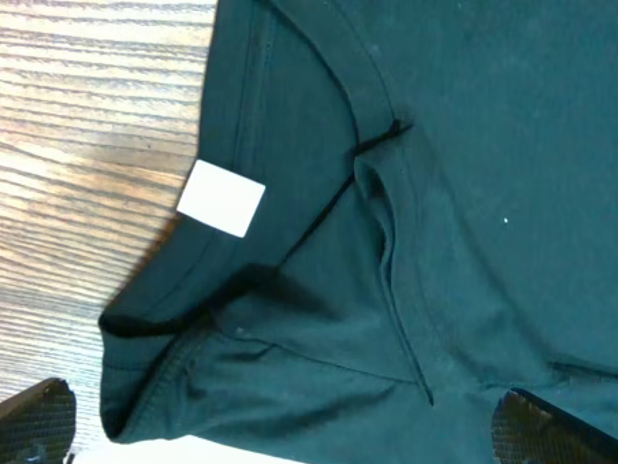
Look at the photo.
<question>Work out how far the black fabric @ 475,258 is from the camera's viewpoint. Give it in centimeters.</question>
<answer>approx. 23.8 centimeters</answer>
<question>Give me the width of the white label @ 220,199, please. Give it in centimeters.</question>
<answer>approx. 3.5 centimeters</answer>
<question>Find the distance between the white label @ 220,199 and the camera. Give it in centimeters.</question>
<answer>approx. 21.7 centimeters</answer>
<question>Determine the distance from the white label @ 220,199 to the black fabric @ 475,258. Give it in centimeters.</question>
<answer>approx. 13.8 centimeters</answer>
